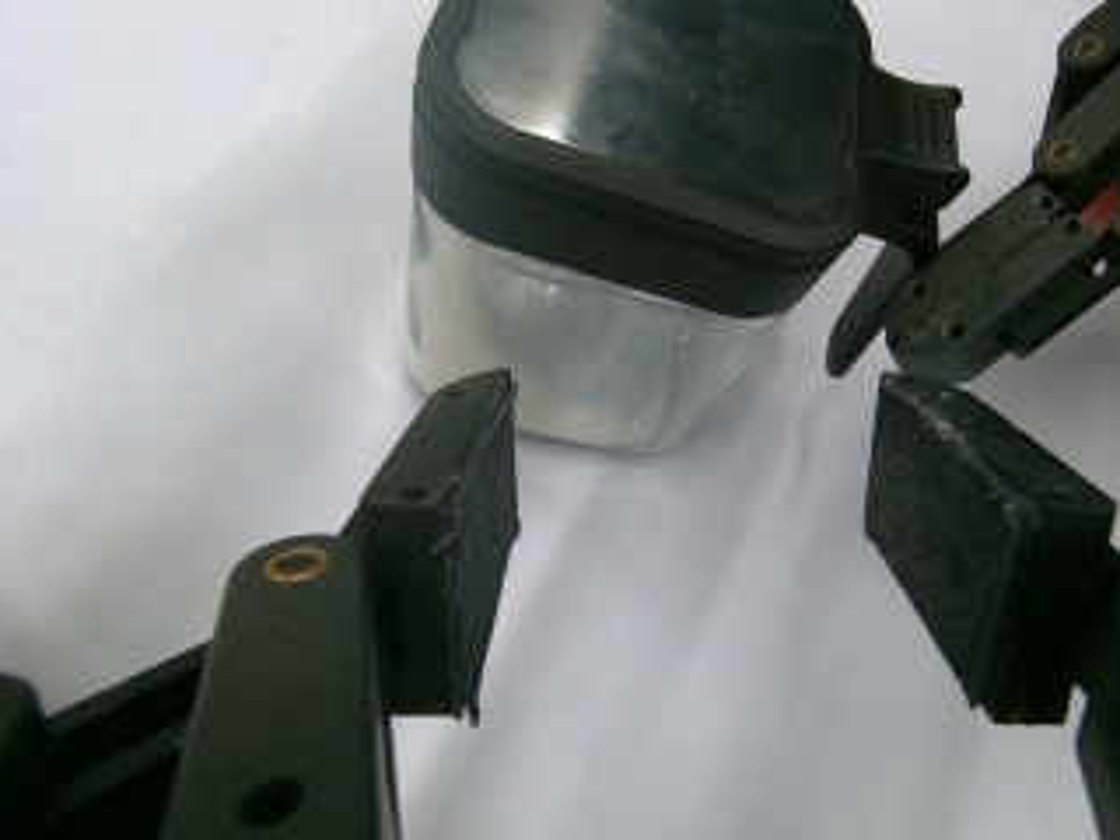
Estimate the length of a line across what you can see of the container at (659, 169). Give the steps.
Real size ≈ 9.7 cm
Opposite edges: (414, 225), (929, 225)
Size in the image = 929 - 414 = 515 px
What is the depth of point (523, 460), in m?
0.18
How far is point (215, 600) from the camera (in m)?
0.15
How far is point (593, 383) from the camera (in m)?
0.16
